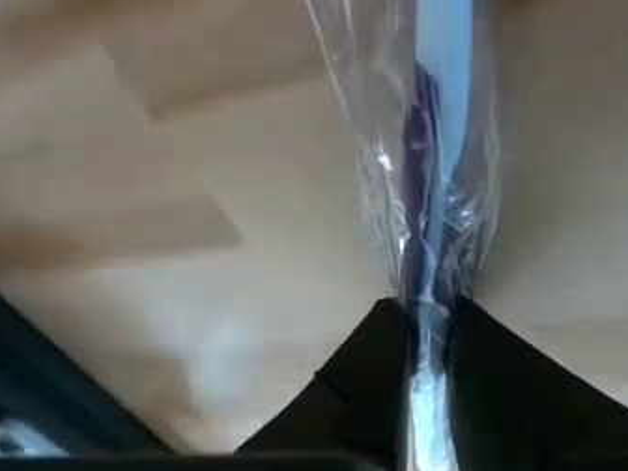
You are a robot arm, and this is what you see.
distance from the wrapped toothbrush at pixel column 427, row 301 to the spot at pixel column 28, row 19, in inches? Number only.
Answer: 2.9
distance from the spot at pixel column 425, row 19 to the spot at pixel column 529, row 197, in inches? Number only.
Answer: 1.2
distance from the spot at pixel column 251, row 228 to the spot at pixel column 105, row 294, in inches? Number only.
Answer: 2.0
